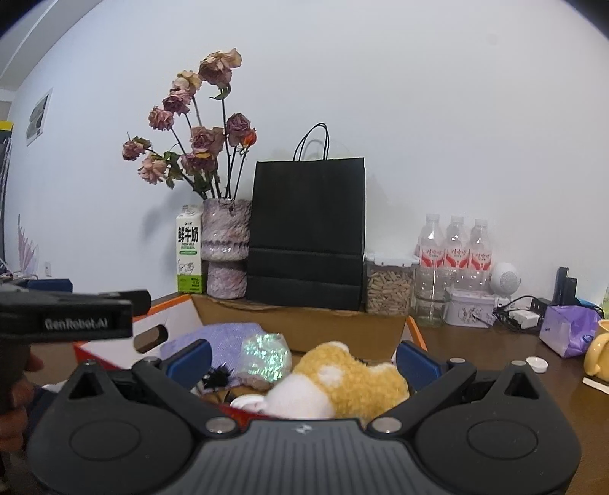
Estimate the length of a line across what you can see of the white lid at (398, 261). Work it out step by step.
True size ≈ 11.4 cm
Edge pixels: (365, 258), (419, 263)
Size in the image = √((419 - 365)² + (263 - 258)²) = 54 px
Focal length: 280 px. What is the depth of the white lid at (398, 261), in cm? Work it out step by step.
Depth = focal length × true size / size in the image = 280 × 11.4 / 54 = 59.1 cm
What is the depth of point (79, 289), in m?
1.025
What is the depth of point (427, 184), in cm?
61.7
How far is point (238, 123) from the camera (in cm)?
52.9
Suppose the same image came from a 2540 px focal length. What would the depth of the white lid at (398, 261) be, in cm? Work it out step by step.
Depth = focal length × true size / size in the image = 2540 × 11.4 / 54 = 536.2 cm
